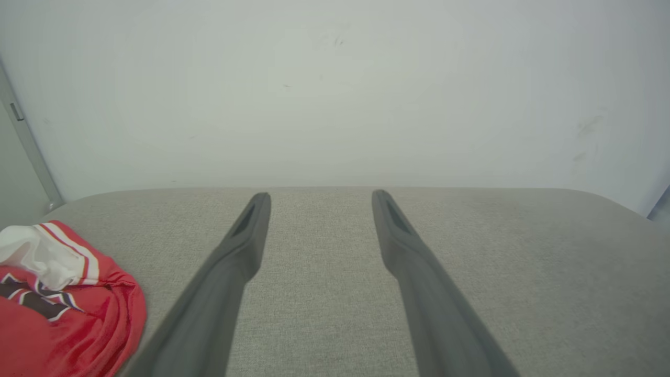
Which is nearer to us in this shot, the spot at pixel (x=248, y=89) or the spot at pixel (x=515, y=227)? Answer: The spot at pixel (x=515, y=227).
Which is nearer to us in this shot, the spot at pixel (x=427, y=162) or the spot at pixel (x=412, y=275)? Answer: The spot at pixel (x=412, y=275).
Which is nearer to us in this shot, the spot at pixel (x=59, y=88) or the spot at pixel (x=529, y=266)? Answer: The spot at pixel (x=529, y=266).
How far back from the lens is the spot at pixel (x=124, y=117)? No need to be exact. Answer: Approximately 21 inches.
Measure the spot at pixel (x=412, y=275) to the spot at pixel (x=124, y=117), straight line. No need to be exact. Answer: Approximately 26 inches.
